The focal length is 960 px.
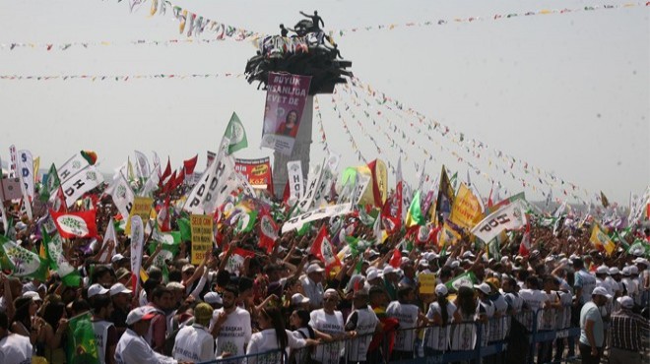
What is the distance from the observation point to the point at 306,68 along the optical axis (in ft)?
158

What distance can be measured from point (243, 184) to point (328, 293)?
33.3ft

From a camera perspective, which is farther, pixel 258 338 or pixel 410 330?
pixel 410 330

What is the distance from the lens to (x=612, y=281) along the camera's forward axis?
1523 centimetres

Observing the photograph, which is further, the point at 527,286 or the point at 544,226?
the point at 544,226

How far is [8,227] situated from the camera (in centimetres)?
1182

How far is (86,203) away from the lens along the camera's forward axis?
1889cm

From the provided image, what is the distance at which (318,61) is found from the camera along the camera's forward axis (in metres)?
48.2

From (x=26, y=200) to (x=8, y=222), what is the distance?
91.7 inches

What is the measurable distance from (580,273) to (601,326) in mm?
2646

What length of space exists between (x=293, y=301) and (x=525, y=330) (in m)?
4.03

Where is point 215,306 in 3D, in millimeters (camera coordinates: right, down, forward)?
(-975, 1107, 8484)

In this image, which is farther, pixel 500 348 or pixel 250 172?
pixel 250 172

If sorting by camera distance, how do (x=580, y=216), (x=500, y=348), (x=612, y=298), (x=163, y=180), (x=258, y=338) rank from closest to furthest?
(x=258, y=338), (x=500, y=348), (x=612, y=298), (x=163, y=180), (x=580, y=216)

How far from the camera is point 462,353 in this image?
36.6 feet

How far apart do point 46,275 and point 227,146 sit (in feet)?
19.5

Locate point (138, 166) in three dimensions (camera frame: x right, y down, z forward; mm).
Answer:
(-5144, -421, 26328)

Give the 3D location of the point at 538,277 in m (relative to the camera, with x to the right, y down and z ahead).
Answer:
(3.06, 1.38, 13.73)

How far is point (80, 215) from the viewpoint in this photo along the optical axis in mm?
13273

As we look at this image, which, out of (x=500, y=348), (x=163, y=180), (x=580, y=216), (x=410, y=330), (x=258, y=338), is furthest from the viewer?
(x=580, y=216)

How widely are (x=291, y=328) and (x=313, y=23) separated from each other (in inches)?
1496

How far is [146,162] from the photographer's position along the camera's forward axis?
26.9m

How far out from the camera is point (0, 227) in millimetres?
14398
